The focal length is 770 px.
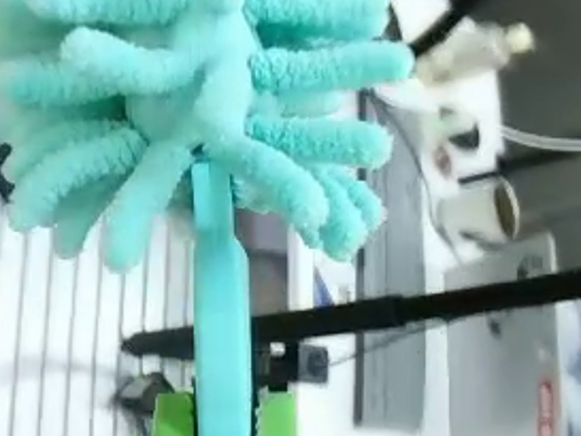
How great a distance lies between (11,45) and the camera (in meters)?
0.136

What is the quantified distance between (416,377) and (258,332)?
1.549 ft

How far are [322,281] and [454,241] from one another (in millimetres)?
317

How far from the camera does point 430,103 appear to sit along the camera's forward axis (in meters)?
1.142

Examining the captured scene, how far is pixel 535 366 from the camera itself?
0.921 meters

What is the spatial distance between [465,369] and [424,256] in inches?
6.43

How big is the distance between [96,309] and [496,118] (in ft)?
2.786

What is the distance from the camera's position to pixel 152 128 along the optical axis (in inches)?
5.36

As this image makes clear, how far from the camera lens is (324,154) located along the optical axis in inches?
6.06

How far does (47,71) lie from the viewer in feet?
0.437

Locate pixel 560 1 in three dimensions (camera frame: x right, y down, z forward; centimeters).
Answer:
(95.8, -74.6, 252.3)

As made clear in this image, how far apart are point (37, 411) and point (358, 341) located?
1.256 feet

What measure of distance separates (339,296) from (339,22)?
760 mm

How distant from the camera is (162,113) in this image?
0.441ft

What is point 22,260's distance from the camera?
0.710 m

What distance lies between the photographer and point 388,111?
1.041m

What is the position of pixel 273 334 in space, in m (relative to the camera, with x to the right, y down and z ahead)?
(-0.011, 0.083, 0.548)

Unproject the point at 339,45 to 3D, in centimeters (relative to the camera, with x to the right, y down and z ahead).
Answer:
(1.0, -3.4, 15.0)
